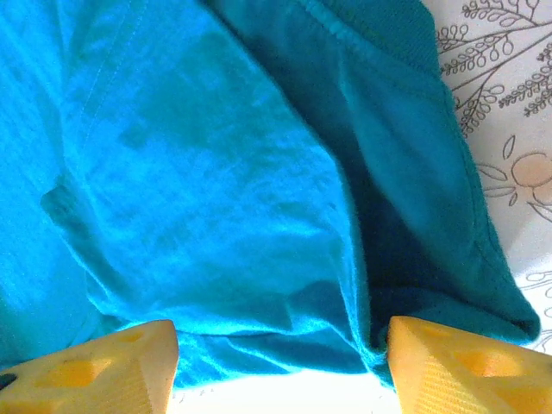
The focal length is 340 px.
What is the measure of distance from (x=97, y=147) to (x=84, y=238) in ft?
0.214

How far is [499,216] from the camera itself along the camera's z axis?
0.343 ft

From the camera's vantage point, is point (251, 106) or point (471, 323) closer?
point (471, 323)

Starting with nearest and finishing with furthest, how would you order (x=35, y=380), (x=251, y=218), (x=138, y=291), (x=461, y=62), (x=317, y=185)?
(x=35, y=380)
(x=461, y=62)
(x=317, y=185)
(x=251, y=218)
(x=138, y=291)

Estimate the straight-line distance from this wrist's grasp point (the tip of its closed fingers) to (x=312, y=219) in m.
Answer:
0.046

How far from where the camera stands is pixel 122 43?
0.139 metres

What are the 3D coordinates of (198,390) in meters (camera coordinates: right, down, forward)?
(-0.053, 0.121, 0.221)

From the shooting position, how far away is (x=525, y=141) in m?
0.095

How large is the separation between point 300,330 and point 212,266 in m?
0.050

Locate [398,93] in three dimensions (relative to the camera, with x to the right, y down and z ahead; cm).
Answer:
(3.5, -3.4, 10.0)

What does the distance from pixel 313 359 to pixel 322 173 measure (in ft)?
0.271

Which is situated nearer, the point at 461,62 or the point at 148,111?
the point at 461,62

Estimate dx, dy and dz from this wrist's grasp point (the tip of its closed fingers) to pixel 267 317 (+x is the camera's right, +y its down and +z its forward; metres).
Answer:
(-0.006, 0.013, 0.054)

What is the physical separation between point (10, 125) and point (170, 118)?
14.4 cm

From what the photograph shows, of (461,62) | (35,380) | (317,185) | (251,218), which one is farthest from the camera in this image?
(251,218)

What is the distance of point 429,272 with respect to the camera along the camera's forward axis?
11.0cm

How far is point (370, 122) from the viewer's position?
105 millimetres

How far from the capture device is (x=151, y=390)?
77 mm

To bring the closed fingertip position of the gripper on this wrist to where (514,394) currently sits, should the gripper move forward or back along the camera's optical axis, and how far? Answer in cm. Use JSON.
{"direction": "back", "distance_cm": 3.5}

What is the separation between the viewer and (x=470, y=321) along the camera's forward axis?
0.330ft

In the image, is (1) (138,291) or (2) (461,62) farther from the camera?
(1) (138,291)

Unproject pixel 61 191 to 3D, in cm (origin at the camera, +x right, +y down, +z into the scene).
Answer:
(-13.3, -1.0, 20.4)

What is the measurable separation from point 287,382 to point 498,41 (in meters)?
0.172

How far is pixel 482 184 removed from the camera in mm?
104

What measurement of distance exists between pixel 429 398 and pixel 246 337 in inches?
4.15

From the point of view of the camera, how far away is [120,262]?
190 millimetres

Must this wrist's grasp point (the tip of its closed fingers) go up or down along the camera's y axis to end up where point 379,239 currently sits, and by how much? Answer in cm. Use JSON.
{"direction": "up", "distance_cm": 2.4}
